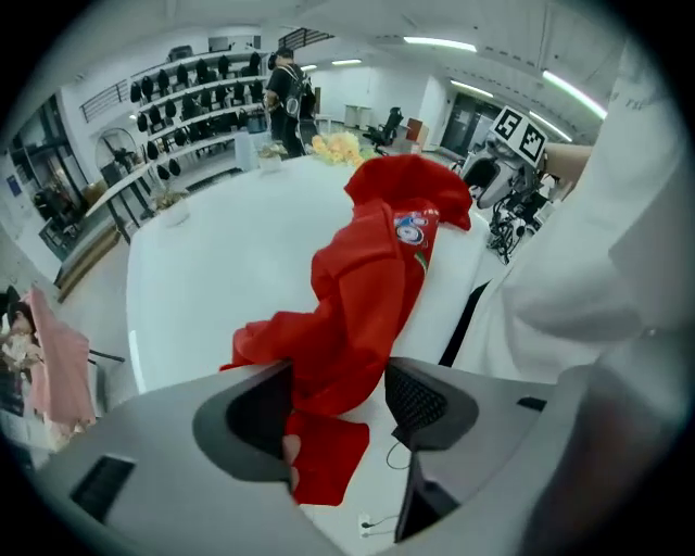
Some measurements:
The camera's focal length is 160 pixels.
Prompt: I want to know how far the spot at pixel x=298, y=307 is from the camera. No need to be exact.
Response: roughly 193 millimetres

Prompt: How much extra depth does the spot at pixel x=459, y=166 have over the spot at pixel x=222, y=207? No need to be exact.
Response: roughly 2406 millimetres

Prompt: Please tell me whether the spot at pixel x=265, y=207 or the spot at pixel x=251, y=262 is farther from the camera.
Response: the spot at pixel x=265, y=207

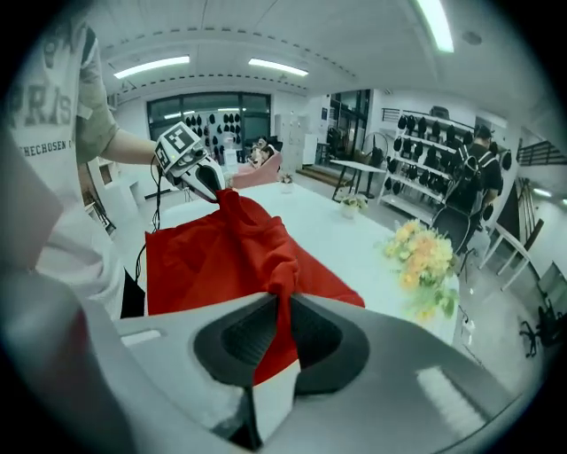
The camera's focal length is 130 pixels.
Prompt: I want to know how far the spot at pixel x=205, y=119 is from the camera. No need to be exact.
Response: roughly 2784 millimetres

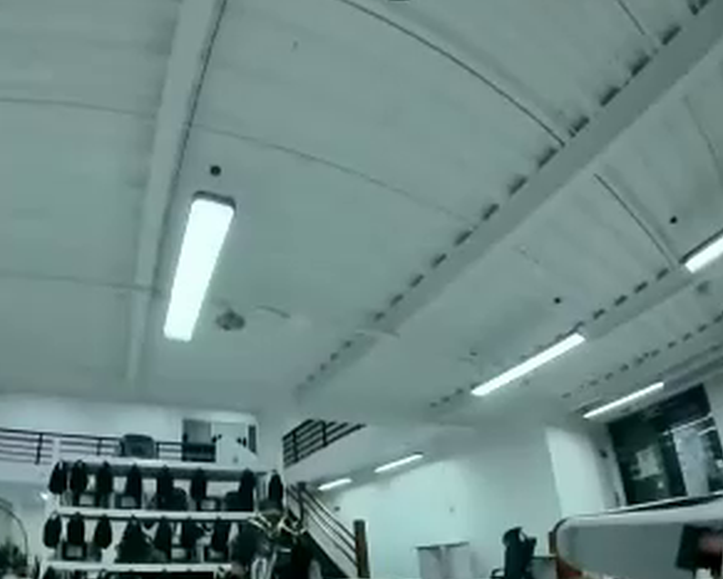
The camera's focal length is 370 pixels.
Prompt: I want to know how far the spot at pixel x=547, y=269 is from the camera. No need to be exact.
Response: roughly 2979 millimetres

